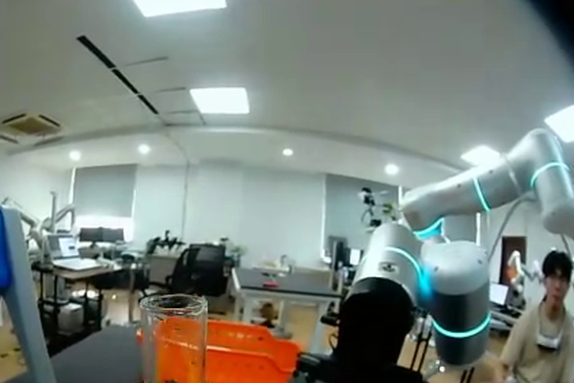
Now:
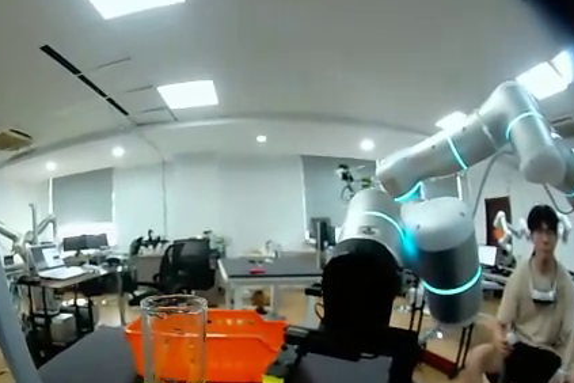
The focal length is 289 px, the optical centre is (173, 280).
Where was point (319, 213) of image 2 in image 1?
[337, 232]
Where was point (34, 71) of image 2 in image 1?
[68, 61]
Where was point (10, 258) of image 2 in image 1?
[25, 242]
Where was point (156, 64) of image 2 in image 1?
[191, 67]
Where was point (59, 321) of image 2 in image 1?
[67, 310]
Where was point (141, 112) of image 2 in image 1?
[171, 112]
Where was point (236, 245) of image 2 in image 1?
[251, 255]
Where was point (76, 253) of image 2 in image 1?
[91, 244]
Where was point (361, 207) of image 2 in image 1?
[383, 241]
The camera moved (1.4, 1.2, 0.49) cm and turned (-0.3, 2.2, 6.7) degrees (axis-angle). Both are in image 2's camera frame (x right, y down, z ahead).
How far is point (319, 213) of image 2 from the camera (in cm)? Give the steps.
Same point in image 1: (337, 232)
Lens distortion: too large to triangulate
Depth ≈ 479.1 cm
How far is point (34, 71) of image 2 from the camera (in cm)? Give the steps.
Same point in image 1: (68, 61)
Lens distortion: too large to triangulate
Depth ≈ 187.5 cm
